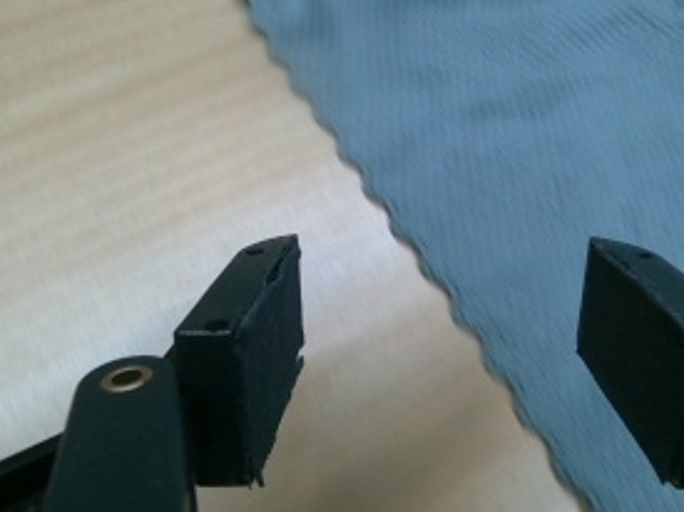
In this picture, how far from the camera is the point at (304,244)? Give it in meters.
Approximately 0.135 m.

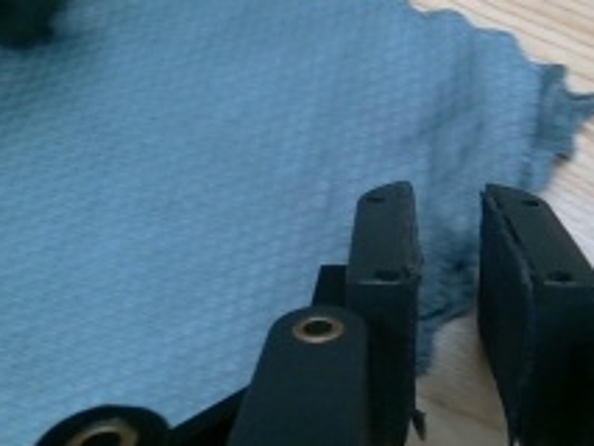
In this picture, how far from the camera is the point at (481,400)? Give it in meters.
Approximately 0.101 m.

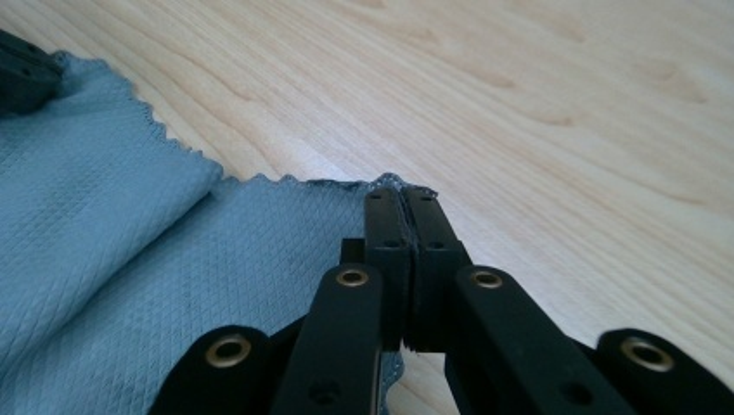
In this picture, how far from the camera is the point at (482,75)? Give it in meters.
Approximately 0.190 m.

